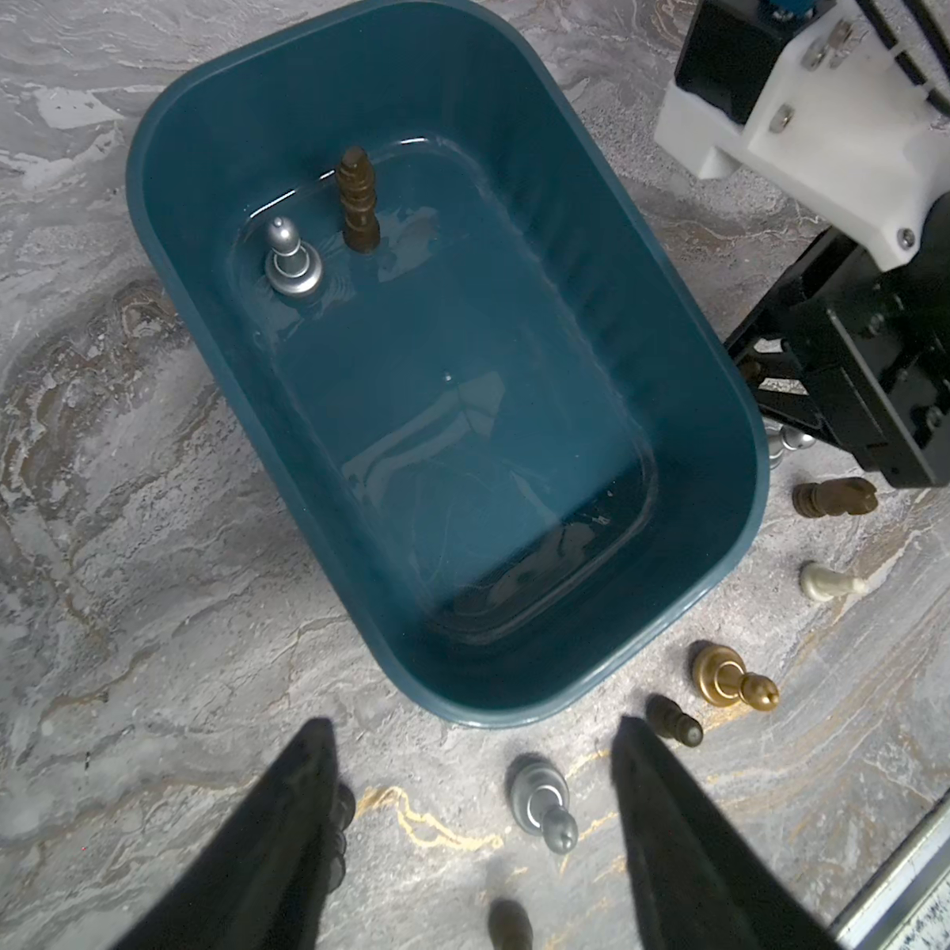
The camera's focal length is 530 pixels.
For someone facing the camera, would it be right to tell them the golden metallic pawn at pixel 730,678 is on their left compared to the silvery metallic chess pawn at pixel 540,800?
yes

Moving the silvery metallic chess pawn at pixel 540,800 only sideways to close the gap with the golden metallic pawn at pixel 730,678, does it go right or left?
right

